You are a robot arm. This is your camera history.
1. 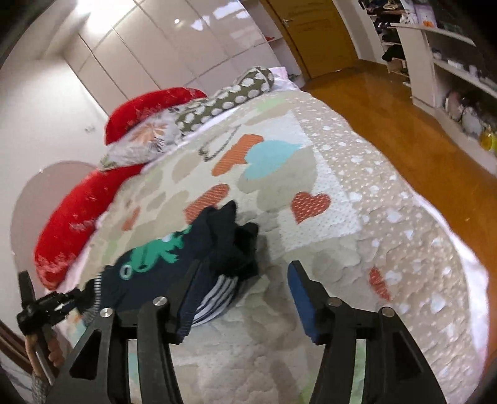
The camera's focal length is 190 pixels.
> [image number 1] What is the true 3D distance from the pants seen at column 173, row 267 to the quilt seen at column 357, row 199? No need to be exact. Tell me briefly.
About 23 cm, straight-line.
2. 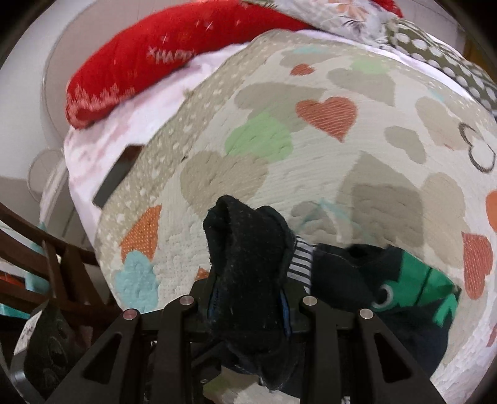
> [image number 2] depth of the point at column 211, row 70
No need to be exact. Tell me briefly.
About 38 cm from the camera.
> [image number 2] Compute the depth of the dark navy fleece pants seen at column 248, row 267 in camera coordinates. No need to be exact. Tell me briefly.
That's 9 cm.
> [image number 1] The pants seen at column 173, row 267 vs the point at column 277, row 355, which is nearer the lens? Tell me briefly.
That would be the point at column 277, row 355.
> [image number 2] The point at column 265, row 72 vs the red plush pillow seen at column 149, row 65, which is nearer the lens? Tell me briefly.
The point at column 265, row 72 is closer.
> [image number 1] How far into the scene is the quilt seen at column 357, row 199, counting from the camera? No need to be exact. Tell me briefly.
Estimated at 17 cm.
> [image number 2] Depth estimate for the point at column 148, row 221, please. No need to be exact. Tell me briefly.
I'd estimate 25 cm.
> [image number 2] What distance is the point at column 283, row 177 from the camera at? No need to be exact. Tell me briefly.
The point at column 283, row 177 sits about 21 cm away.
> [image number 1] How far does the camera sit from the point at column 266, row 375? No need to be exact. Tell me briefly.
About 11 cm from the camera.
